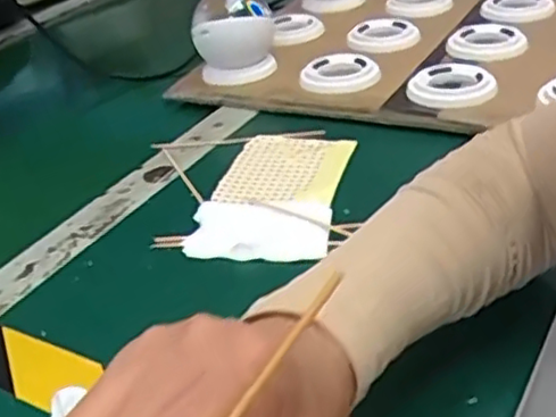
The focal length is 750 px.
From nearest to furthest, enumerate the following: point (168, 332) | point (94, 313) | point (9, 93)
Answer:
point (168, 332), point (94, 313), point (9, 93)

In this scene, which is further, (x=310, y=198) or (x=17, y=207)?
(x=17, y=207)

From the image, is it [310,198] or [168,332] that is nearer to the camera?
[168,332]

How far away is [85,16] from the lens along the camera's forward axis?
1.212 meters

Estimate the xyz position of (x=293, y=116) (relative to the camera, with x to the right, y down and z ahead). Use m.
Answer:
(0.014, -0.083, 0.675)

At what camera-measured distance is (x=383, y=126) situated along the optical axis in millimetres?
623

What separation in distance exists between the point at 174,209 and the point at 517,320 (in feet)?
0.851

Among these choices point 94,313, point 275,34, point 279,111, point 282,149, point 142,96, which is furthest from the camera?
point 142,96

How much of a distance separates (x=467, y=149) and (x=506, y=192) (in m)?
0.035

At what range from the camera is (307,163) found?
0.594m

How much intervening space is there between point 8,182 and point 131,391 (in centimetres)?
75.5

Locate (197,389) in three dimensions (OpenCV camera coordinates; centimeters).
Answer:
(-2.2, 4.9, 20.3)

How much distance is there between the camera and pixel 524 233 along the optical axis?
1.208 ft

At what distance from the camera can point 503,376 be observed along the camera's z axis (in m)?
0.376

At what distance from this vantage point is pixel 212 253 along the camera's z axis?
49.1cm

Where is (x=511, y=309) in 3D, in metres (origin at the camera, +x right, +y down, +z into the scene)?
(0.121, 0.053, 0.394)

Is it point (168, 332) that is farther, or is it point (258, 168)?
point (258, 168)

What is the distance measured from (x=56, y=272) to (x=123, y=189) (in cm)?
10.6

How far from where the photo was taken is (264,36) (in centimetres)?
74.2

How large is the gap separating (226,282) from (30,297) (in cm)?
12.7

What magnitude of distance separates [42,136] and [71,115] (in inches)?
1.66

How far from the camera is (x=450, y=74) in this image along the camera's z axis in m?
0.666

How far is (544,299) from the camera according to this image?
40.7cm
